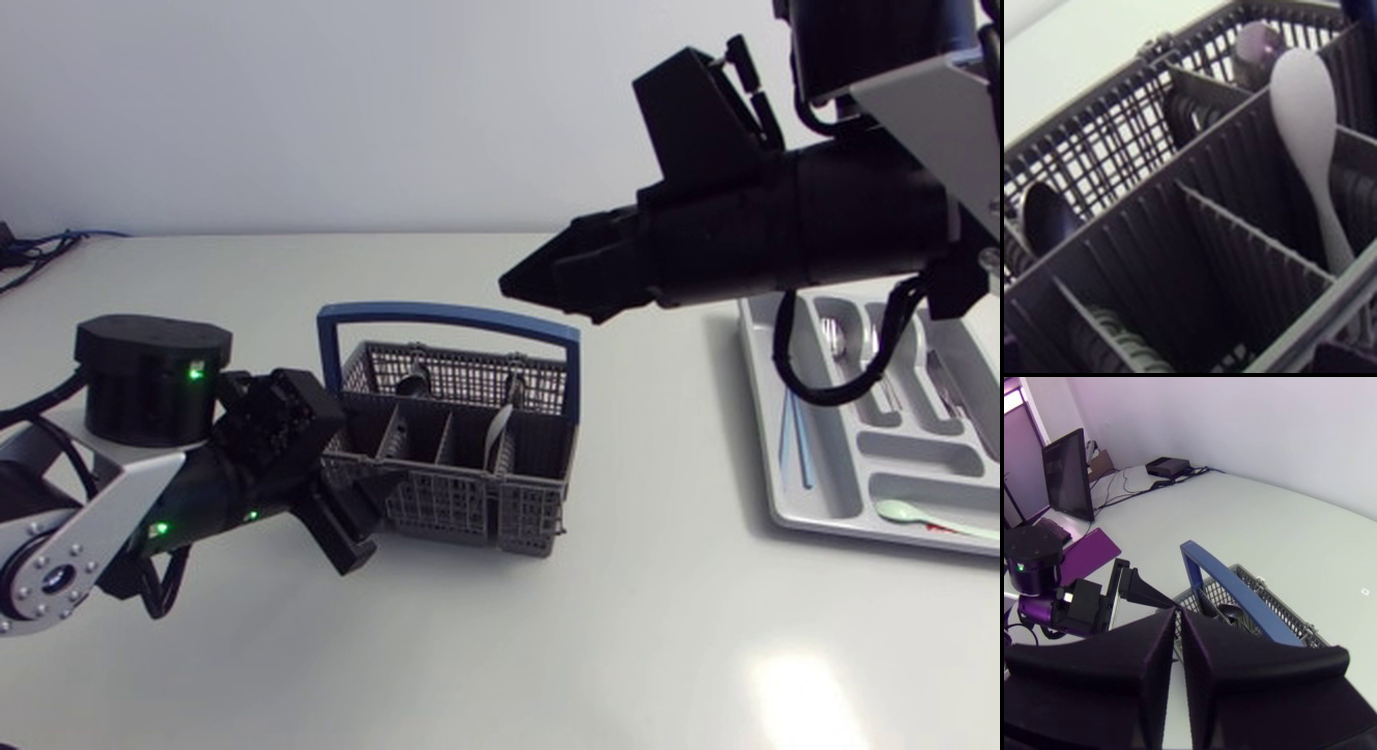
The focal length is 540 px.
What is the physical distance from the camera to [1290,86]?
19.3 centimetres

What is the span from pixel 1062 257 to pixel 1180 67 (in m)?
0.11

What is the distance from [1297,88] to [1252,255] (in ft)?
0.21

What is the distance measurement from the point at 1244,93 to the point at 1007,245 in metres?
0.12

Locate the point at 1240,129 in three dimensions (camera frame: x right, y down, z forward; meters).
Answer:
(0.019, -0.021, 0.199)

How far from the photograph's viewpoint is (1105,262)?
184 mm

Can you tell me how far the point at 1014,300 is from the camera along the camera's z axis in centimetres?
17.0

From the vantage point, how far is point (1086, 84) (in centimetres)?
49.8

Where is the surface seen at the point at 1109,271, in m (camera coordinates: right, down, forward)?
(-0.028, 0.030, 0.186)

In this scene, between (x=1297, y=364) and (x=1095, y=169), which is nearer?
(x=1297, y=364)

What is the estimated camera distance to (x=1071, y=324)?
0.595 ft

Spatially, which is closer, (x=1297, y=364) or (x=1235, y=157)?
(x=1297, y=364)

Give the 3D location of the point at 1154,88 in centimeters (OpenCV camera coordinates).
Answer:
(-1.8, -4.9, 26.7)

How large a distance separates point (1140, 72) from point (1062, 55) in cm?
34.2

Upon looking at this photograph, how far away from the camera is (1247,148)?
0.20 meters

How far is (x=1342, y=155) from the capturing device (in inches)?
7.96

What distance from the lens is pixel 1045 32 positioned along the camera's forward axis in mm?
645

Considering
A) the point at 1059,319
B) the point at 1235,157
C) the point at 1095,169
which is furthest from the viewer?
the point at 1095,169

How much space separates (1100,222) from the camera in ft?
0.58

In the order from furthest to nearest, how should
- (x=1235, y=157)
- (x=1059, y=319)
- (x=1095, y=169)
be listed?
(x=1095, y=169) → (x=1235, y=157) → (x=1059, y=319)

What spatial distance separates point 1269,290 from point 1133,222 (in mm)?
52

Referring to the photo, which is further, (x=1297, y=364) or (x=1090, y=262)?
(x=1090, y=262)

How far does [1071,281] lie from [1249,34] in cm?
12.5
